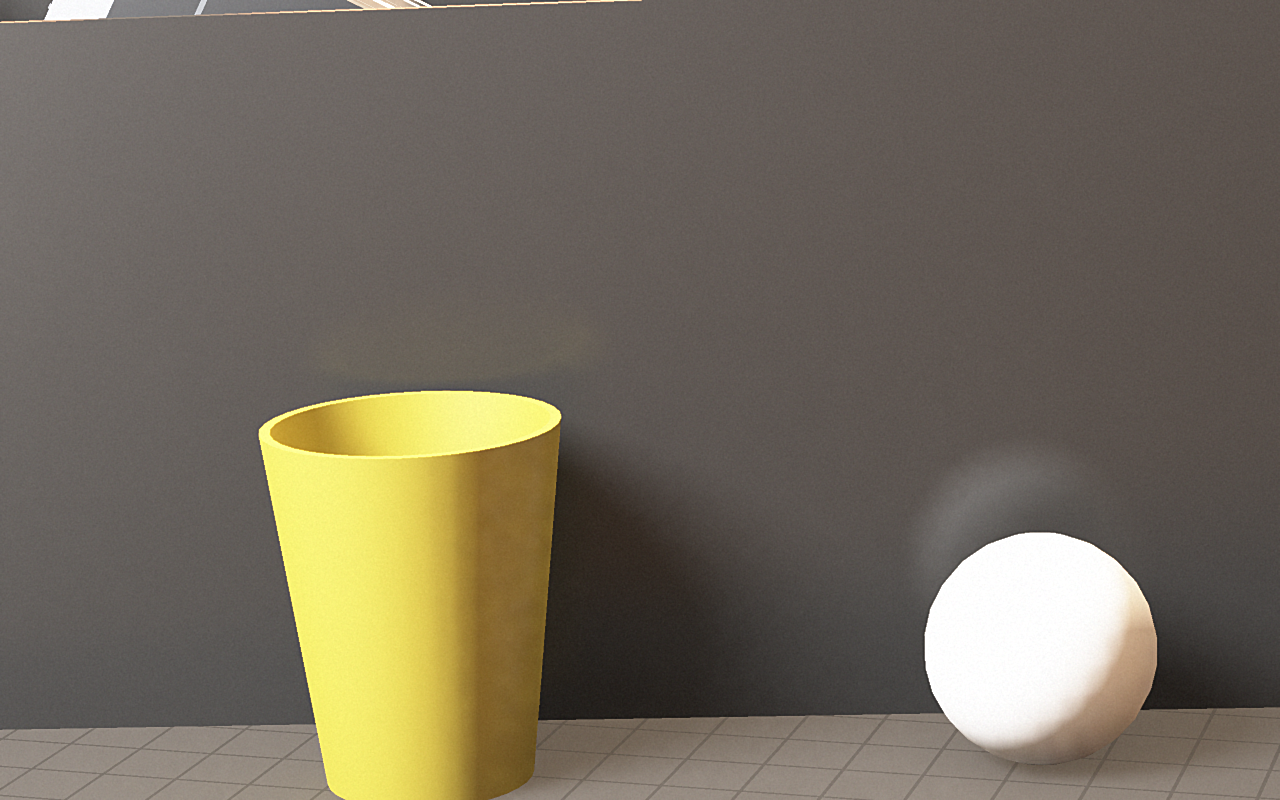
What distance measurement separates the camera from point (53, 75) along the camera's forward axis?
97.2cm

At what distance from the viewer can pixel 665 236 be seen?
96.9 centimetres

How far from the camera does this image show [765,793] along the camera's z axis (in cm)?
92.9

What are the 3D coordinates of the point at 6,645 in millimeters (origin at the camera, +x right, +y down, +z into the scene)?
(-197, 76, 1012)

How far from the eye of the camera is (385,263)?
0.977 metres

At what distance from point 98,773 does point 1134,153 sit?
35.8 centimetres

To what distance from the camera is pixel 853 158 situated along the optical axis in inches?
37.77

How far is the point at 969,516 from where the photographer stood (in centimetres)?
98.0

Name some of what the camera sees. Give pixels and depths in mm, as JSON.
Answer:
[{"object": "cup", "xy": [419, 584], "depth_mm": 906}]

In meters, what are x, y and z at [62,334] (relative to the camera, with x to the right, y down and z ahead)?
(-0.175, -0.020, 0.989)

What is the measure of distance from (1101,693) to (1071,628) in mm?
21

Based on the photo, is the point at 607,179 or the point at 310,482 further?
the point at 607,179

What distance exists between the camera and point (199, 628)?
39.61 inches

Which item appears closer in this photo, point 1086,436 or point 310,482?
point 310,482

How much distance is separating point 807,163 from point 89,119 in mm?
215

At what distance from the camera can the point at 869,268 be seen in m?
0.966

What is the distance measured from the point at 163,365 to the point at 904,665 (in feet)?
0.797
